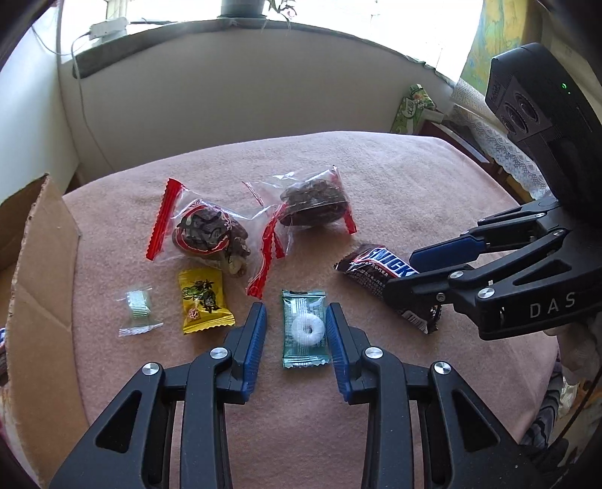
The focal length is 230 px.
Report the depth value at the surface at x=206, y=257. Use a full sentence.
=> The z-distance from the camera to the surface at x=206, y=257 is 0.124 meters.
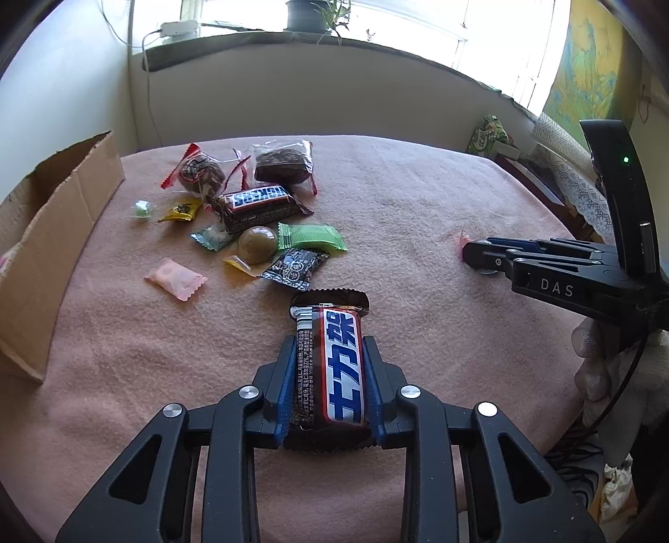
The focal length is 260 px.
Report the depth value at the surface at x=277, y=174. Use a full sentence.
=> The z-distance from the camera to the surface at x=277, y=174 is 0.204 meters.
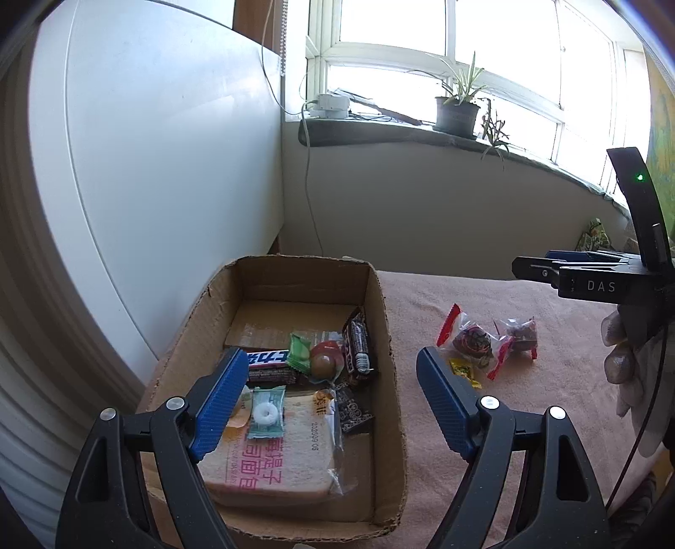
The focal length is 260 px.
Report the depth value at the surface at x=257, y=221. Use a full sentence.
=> The z-distance from the camera to the surface at x=257, y=221 is 0.557 meters.
